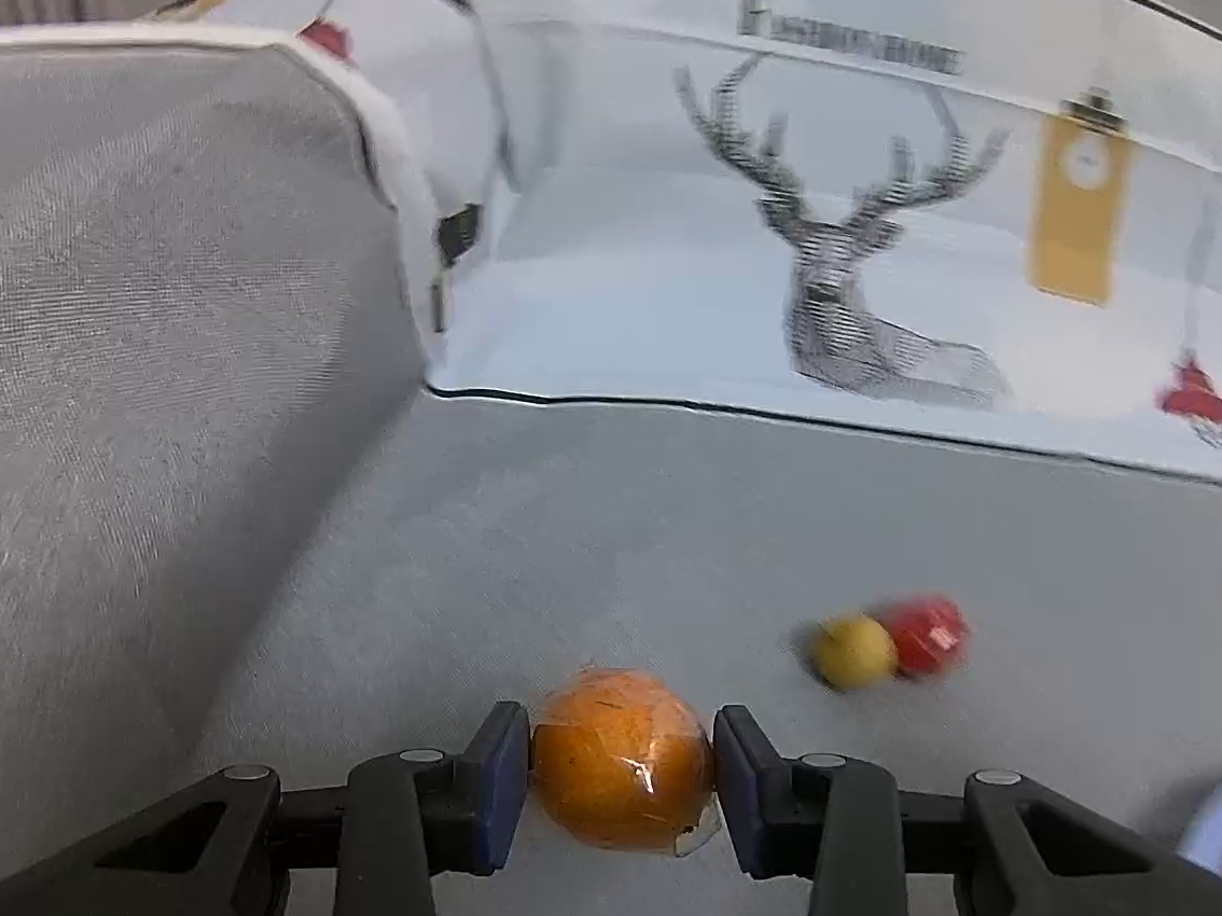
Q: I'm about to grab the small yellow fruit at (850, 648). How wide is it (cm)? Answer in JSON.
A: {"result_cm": 3.0}
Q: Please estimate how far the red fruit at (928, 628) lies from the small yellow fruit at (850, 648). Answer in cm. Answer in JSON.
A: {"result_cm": 3.1}
